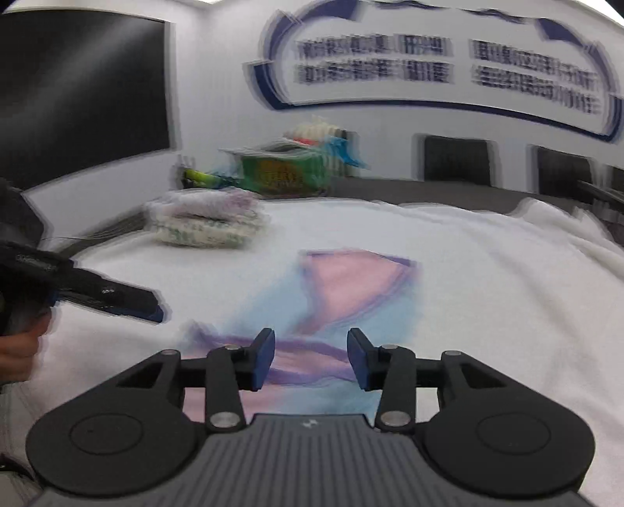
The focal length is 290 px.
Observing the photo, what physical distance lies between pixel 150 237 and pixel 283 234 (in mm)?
262

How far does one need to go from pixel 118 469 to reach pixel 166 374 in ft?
0.13

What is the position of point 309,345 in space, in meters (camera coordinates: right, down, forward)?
(-0.001, 0.062, 0.221)

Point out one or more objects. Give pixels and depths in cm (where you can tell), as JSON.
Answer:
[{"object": "desk", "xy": [488, 296], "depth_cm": 25.2}, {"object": "clear container", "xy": [289, 168]}]

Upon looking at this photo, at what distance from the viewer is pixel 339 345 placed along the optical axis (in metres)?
0.22

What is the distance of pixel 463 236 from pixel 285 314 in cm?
28.3

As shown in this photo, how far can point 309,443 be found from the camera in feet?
0.16

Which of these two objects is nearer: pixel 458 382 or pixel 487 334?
pixel 458 382

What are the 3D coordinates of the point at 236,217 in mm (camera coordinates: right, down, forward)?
(-115, -73, 435)

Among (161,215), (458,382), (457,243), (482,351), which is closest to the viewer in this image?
(458,382)

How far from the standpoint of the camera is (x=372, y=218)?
0.46 meters

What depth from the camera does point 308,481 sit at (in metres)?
0.04

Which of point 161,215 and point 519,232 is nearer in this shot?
point 519,232

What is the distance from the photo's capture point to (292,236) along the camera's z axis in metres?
0.42

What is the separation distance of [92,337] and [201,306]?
0.427 ft

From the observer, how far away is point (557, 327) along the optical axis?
7.62 inches

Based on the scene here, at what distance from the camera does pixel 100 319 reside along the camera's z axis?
0.875 ft

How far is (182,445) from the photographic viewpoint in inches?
1.77
